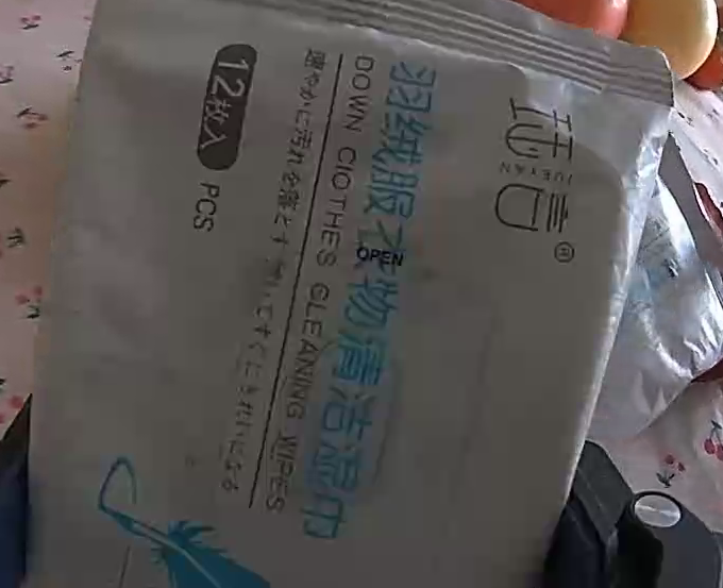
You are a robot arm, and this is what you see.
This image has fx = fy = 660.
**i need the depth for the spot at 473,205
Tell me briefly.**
Roughly 3.2 inches from the viewpoint.

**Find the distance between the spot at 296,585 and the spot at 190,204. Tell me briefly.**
I'd say 2.1 inches.

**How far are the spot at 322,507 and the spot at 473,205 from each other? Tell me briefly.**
Best guess: 1.7 inches.

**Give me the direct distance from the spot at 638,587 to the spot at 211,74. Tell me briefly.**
roughly 3.3 inches

